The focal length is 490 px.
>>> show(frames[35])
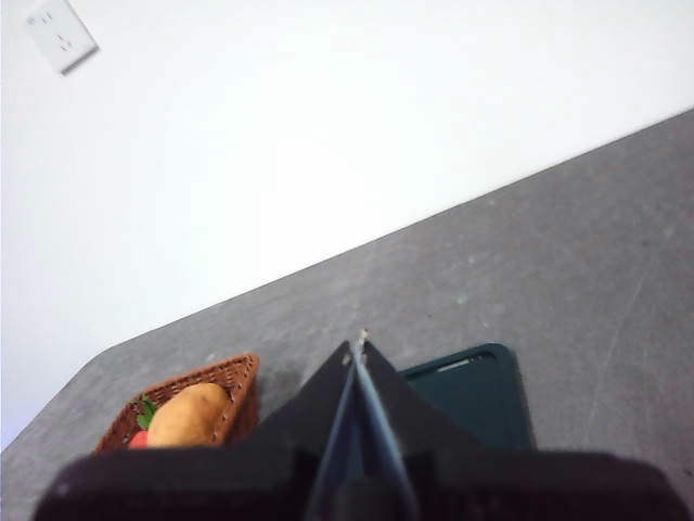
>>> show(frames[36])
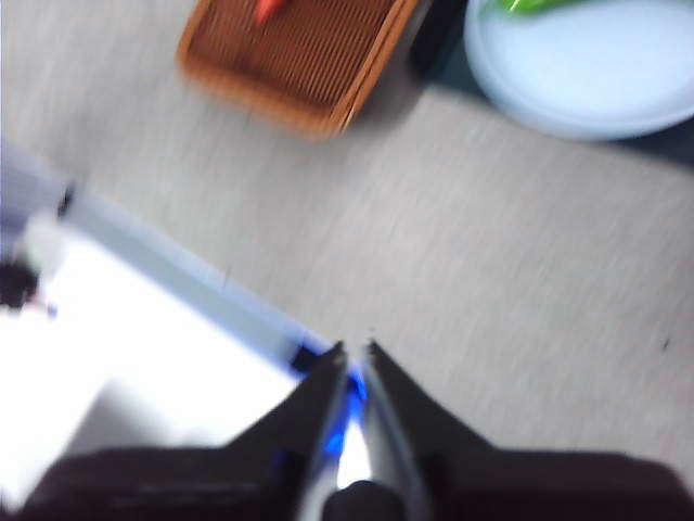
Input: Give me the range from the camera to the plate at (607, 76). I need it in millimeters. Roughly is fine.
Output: 357
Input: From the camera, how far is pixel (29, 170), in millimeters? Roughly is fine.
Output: 556
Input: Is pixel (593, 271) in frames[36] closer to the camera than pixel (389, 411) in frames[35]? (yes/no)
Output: No
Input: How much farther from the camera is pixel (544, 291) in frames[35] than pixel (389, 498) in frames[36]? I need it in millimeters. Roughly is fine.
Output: 411
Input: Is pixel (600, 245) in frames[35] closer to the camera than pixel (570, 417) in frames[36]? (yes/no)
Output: No
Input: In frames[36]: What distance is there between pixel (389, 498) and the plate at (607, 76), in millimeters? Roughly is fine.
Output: 370
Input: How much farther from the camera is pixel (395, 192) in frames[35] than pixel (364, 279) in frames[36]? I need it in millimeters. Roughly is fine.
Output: 383
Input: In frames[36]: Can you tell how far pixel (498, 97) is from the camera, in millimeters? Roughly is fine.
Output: 386
